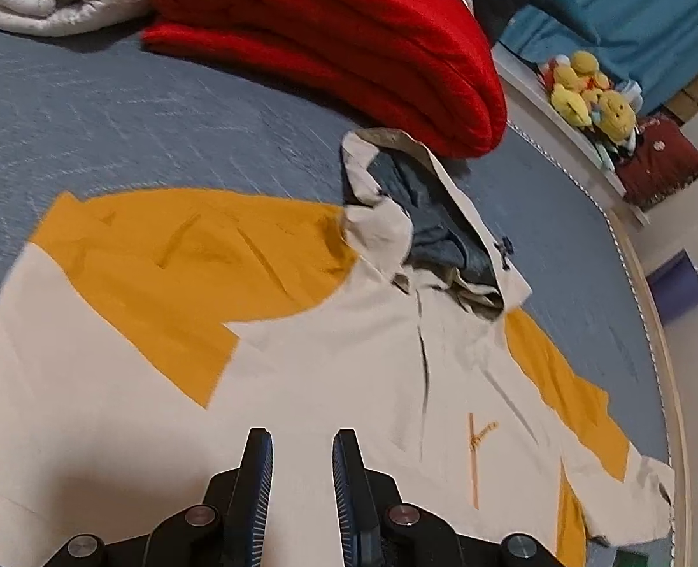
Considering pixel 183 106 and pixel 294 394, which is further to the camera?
pixel 183 106

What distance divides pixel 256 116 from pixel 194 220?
0.23 metres

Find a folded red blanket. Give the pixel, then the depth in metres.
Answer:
(338,32), 0.446 metres

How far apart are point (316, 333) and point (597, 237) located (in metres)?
1.05

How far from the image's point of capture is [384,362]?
1.115 feet

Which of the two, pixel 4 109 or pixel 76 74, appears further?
pixel 76 74

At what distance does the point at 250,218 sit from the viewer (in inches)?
13.65

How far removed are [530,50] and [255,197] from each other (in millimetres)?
1652

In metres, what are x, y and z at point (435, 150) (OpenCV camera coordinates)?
(0.146, -0.222, 0.615)

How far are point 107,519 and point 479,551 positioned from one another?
0.21 metres

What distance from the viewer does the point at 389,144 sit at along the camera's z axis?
551mm

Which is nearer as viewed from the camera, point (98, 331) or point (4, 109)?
point (98, 331)

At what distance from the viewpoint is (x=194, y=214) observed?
1.032ft

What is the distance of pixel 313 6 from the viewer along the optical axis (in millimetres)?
412

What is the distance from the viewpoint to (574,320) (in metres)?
0.65

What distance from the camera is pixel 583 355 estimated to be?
0.60m

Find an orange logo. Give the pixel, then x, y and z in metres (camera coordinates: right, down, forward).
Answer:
(476, 443), at (0.131, 0.155, 0.354)

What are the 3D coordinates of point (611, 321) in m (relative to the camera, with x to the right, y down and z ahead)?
(0.616, 0.065, 0.763)

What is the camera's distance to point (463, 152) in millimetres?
610
